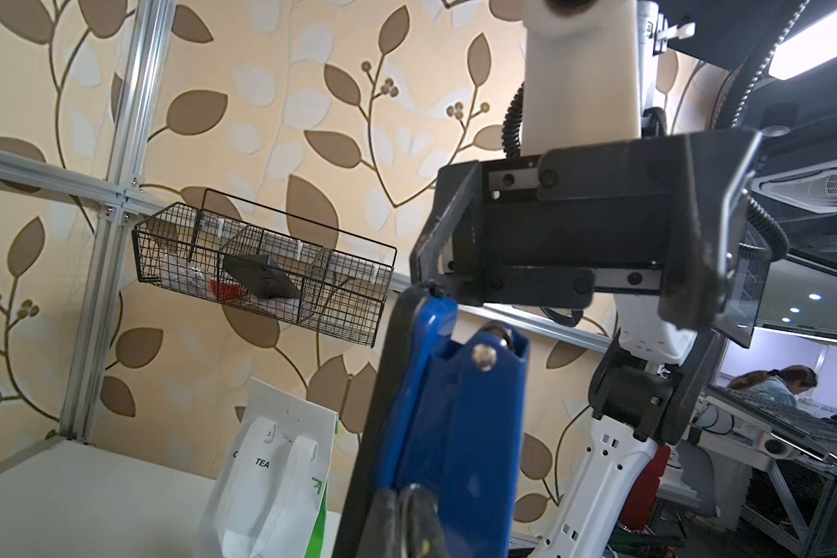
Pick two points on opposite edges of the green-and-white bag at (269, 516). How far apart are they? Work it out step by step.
Physical size ≈ 11.9 cm
Endpoints: (208, 498), (313, 530)
Size in pixels = √((313 - 208)² + (530 - 498)²) = 110 px
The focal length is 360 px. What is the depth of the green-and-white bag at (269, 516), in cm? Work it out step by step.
Depth = focal length · physical size / size in pixels = 360 · 11.9 / 110 = 38.9 cm
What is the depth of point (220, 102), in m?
0.639
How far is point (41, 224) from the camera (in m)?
0.520
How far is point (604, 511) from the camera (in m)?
0.402
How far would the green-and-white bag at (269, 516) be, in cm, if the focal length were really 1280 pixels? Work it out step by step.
Depth = focal length · physical size / size in pixels = 1280 · 11.9 / 110 = 138.5 cm
